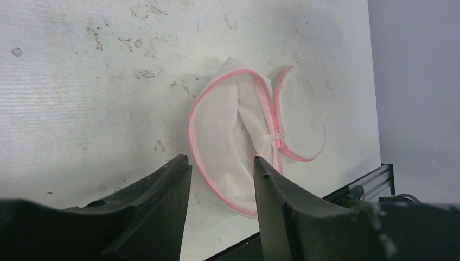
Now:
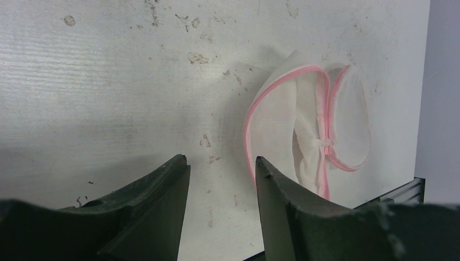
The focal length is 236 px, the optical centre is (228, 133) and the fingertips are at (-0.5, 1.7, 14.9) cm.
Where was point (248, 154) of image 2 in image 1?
[195, 153]
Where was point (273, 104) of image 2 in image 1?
[213, 106]
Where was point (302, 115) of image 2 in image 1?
[250, 114]
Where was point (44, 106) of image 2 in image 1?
out of view
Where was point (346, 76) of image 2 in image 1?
[289, 76]
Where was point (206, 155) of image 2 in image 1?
[162, 159]
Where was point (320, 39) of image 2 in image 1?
[263, 46]
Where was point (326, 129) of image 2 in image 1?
[275, 125]
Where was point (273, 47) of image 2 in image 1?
[217, 57]
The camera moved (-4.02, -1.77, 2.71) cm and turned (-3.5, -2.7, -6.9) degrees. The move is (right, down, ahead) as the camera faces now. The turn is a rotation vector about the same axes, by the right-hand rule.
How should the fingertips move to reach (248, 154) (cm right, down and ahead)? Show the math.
In image 1: (195, 153)
Lens distortion: small
With the camera's turn undone = (195, 153) rotated by (3.5, 2.7, 6.9) degrees = (205, 135)
Parallax in x = 205 - 248 = -43 px
Pixels from centre = 205 - 228 = -23 px
Depth = (focal length * move right - pixels from centre * move ahead) / parallax = (236 * (-4.02) - (-23) * 2.71) / (-43) = (-948.72 - (-62.33)) / (-43) = -886.39 / (-43) = 20.6 cm
Right of the camera = (x - centre x) * depth / focal length = (248 - 228) * 20.6 / 236 = 1.7 cm
Down from the camera = (y - centre y) * depth / focal length = (154 - 133) * 20.6 / 236 = 1.8 cm
Offset = (right, down, depth) - fingertips = (1.7, 1.8, 20.6) - (-0.5, 1.7, 14.9) = (2.2, 0.1, 5.7) cm
Between the fingers? no
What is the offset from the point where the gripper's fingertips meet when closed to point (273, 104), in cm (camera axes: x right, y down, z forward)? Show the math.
In image 1: (213, 106)
Lens distortion: small
With the camera's turn undone = (213, 106) rotated by (3.5, 2.7, 6.9) degrees = (228, 90)
Parallax in x = 228 - 273 = -45 px
Pixels from centre = 228 - 228 = 0 px
Depth = (focal length * move right - pixels from centre * move ahead) / parallax = (236 * (-4.02) - 0 * 2.71) / (-45) = (-948.72 - 0) / (-45) = -948.72 / (-45) = 21.1 cm
Right of the camera = (x - centre x) * depth / focal length = (273 - 228) * 21.1 / 236 = 4.0 cm
Down from the camera = (y - centre y) * depth / focal length = (104 - 133) * 21.1 / 236 = -2.6 cm
Offset = (right, down, depth) - fingertips = (4.0, -2.6, 21.1) - (-0.5, 1.7, 14.9) = (4.5, -4.3, 6.2) cm
Between the fingers? no
